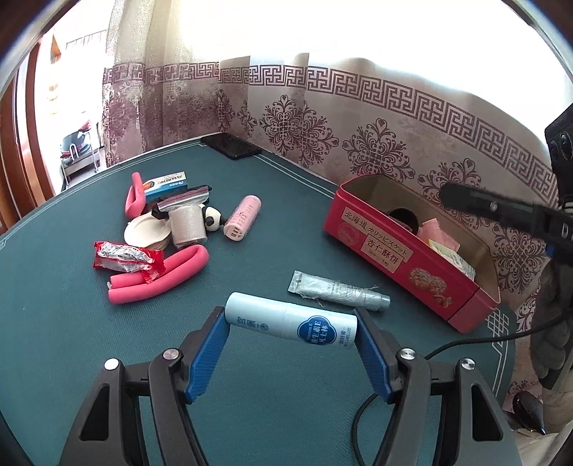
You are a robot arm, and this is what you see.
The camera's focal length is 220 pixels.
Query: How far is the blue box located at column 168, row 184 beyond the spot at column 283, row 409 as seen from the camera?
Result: 156 mm
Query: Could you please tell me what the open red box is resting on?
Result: The open red box is resting on the dark teal table.
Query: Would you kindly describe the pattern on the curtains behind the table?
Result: The curtains have a Greek-key style border with ornate scroll-like motifs below it.
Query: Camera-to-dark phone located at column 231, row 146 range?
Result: 456 mm
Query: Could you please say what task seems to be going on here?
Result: Picking up and sorting small items.
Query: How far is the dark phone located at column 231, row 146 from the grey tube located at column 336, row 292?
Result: 416 mm
